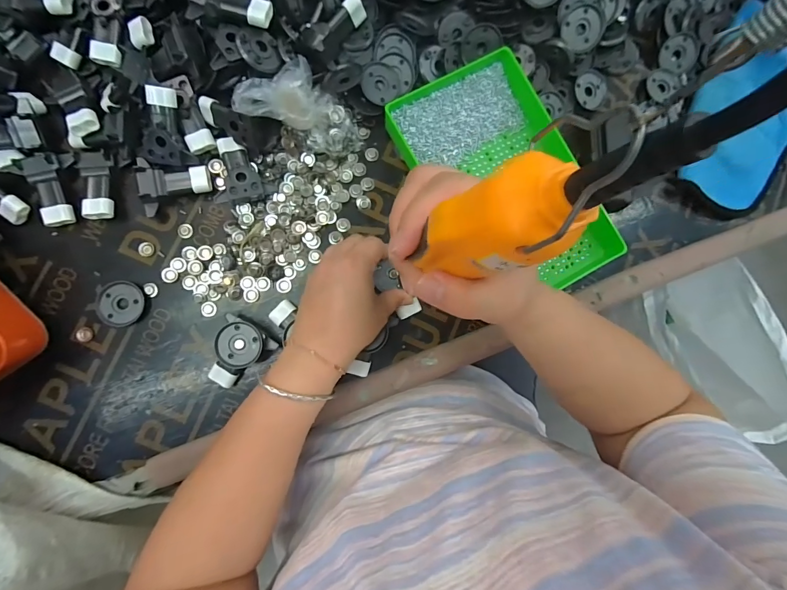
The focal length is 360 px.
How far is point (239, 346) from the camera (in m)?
0.330
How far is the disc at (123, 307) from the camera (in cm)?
34.8
